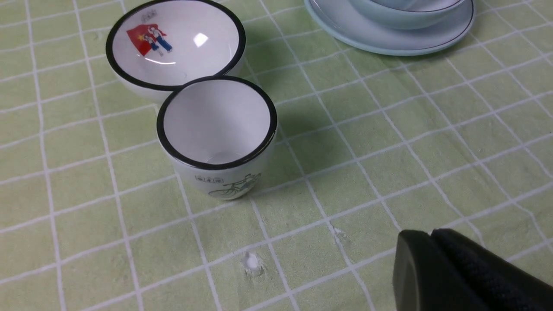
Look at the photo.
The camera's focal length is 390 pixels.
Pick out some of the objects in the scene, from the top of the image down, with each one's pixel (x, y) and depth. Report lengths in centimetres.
- white bowl: [422, 14]; 35.1 cm
- light blue plate: [338, 18]; 40.4 cm
- white bowl: [158, 47]; 36.1 cm
- white bowl: [218, 133]; 29.0 cm

